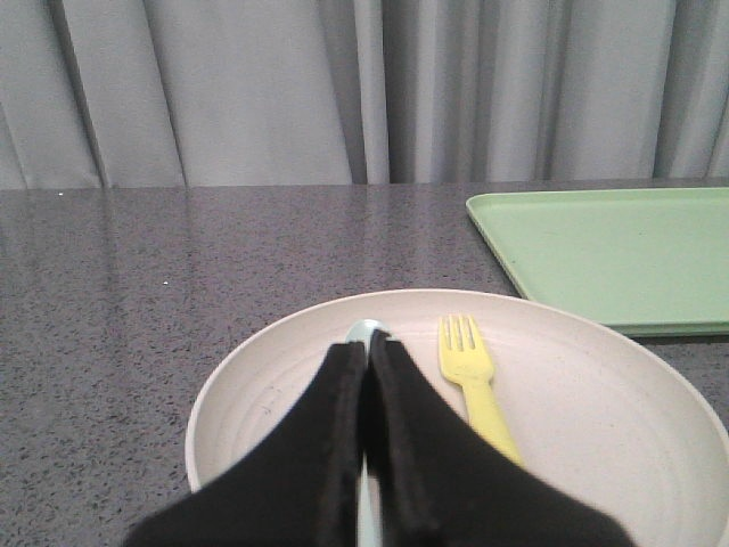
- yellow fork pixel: (x=473, y=382)
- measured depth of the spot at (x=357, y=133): 65.2 centimeters
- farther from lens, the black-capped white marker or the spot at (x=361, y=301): No black-capped white marker in this image
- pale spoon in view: Yes
